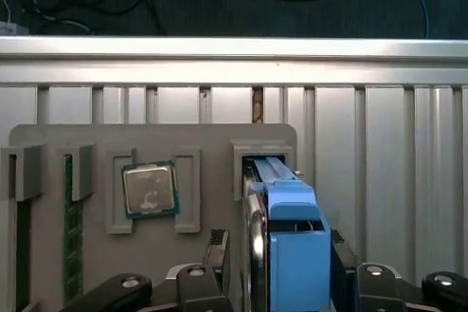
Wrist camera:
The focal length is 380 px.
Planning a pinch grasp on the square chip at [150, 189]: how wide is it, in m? 0.037
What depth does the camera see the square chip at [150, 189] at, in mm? 262
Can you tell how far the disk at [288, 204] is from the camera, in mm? 129
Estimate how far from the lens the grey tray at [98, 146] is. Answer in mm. 273
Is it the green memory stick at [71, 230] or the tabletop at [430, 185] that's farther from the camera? tabletop
